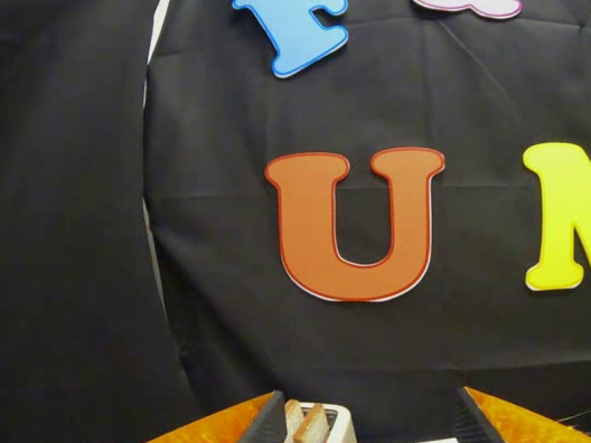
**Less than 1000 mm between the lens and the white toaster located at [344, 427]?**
Yes

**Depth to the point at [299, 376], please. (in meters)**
Roughly 0.653 m

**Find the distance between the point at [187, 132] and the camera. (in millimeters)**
Roughly 694 mm

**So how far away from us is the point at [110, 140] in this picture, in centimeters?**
Roughly 61.6 cm

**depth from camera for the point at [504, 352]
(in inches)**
Roughly 20.4 in

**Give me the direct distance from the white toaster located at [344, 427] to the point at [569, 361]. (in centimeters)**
Roughly 43.6 cm

